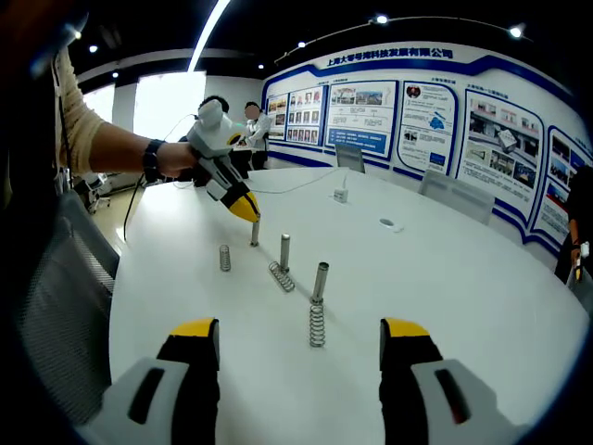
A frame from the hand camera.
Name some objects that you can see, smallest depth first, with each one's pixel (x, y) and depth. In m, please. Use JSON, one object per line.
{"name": "metal spring", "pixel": [317, 336], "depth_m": 0.182}
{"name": "metal cylinder rod", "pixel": [316, 298], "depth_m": 0.222}
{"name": "black wristband", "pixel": [150, 167], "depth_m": 0.228}
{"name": "metal cylinder rod", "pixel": [284, 238], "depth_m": 0.251}
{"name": "metal spring", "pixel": [282, 277], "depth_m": 0.262}
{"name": "metal spring", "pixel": [224, 251], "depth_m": 0.284}
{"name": "metal cylinder rod", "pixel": [254, 241], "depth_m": 0.326}
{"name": "white power adapter", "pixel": [340, 195], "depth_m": 0.560}
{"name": "gray mesh chair", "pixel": [350, 157], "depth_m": 2.038}

